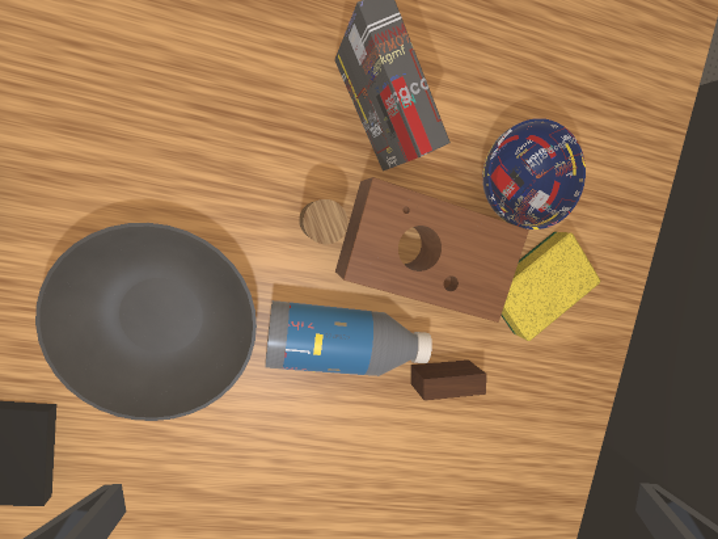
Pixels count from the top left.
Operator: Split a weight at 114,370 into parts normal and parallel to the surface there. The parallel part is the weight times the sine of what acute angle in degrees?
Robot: 40
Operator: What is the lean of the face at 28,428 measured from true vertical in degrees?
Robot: 90
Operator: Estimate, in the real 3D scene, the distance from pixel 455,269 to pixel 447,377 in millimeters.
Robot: 107
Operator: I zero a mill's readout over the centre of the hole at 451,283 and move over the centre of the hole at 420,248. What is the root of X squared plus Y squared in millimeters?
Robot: 43
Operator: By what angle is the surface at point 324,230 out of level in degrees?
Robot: 0
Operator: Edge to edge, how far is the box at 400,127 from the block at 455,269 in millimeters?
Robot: 15
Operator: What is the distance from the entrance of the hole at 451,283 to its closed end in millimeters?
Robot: 20
